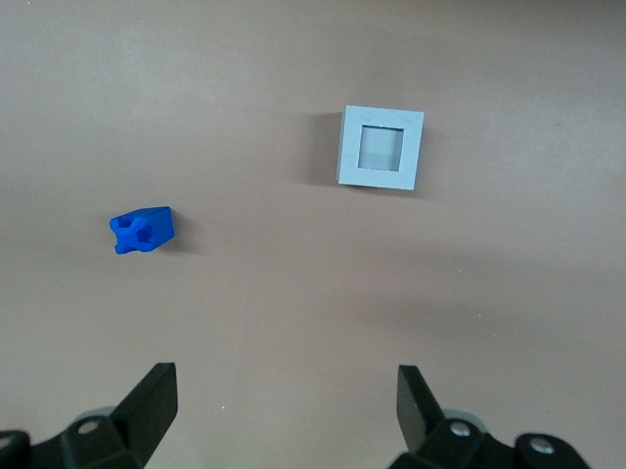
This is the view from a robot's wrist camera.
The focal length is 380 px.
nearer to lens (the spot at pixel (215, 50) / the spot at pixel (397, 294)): the spot at pixel (215, 50)
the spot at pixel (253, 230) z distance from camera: 542 mm
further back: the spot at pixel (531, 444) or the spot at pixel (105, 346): the spot at pixel (105, 346)
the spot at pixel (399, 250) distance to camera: 552 mm
